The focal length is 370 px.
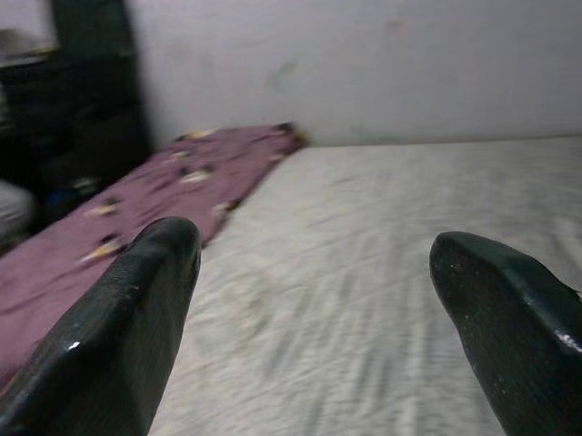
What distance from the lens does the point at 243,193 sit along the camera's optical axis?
1090mm

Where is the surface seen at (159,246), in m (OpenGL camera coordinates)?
(-0.028, -0.006, -0.079)

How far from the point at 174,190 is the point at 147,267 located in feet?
3.827

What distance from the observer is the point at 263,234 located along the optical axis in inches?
34.92

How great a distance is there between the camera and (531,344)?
63mm

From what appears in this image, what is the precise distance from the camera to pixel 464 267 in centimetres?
8.5

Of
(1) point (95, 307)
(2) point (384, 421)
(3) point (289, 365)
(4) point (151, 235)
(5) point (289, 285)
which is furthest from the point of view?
(5) point (289, 285)

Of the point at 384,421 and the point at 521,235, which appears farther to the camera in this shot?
the point at 521,235

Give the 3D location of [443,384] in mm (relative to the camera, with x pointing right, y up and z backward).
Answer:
(197, -218, -480)

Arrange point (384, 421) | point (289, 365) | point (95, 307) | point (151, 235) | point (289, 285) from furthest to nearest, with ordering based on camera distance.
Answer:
1. point (289, 285)
2. point (289, 365)
3. point (384, 421)
4. point (151, 235)
5. point (95, 307)

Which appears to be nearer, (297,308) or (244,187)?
(297,308)

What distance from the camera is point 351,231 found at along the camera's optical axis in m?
0.839

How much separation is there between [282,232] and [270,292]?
0.698 ft

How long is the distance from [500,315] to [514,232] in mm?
786

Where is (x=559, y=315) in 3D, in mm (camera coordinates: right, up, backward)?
(43, -16, -59)

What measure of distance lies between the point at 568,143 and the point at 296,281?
2.965ft

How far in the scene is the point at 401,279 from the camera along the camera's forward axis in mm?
673

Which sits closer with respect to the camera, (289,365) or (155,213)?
(289,365)

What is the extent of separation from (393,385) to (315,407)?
108 mm

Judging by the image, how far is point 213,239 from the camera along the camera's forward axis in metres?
0.911

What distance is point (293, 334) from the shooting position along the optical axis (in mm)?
598

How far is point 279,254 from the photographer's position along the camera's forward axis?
80.4 cm

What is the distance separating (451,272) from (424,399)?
45.2 cm
